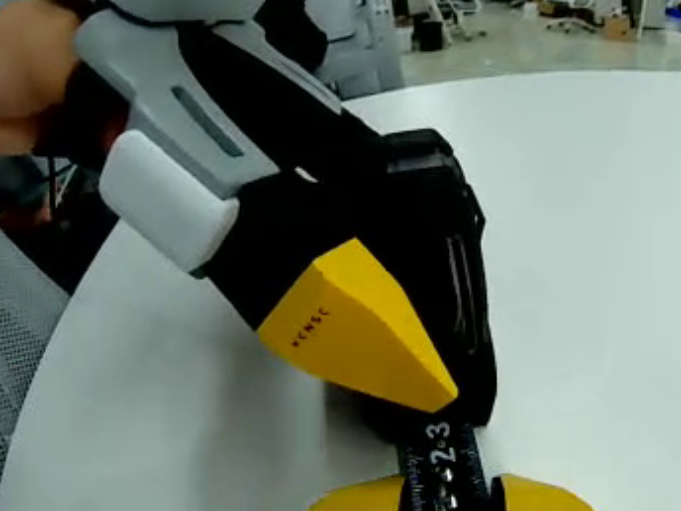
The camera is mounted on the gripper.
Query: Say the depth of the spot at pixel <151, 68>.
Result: 0.090 m
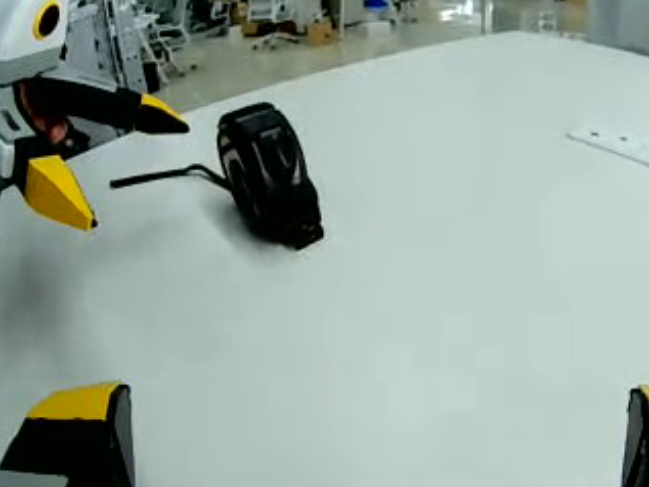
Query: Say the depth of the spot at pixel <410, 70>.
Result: 0.647 m
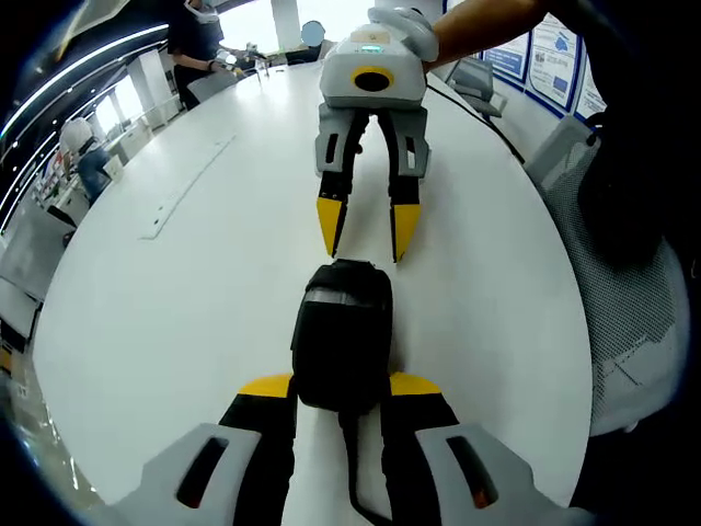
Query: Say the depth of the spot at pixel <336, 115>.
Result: 0.157 m
